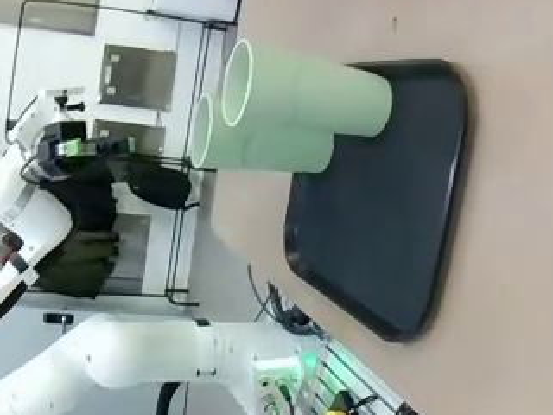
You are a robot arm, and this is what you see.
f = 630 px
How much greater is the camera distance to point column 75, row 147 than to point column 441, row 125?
Point column 75, row 147 is 36.3 centimetres farther back.
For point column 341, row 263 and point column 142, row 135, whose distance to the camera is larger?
Point column 142, row 135 is farther.
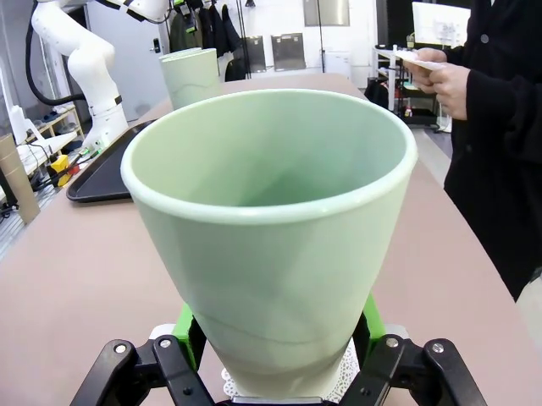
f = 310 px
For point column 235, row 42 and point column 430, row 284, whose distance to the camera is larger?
Point column 235, row 42 is farther.
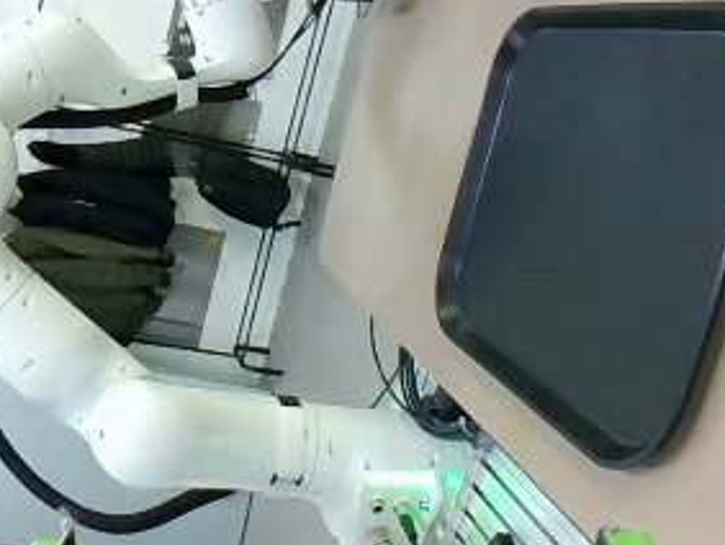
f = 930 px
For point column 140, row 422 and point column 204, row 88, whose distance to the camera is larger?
Point column 204, row 88 is farther.
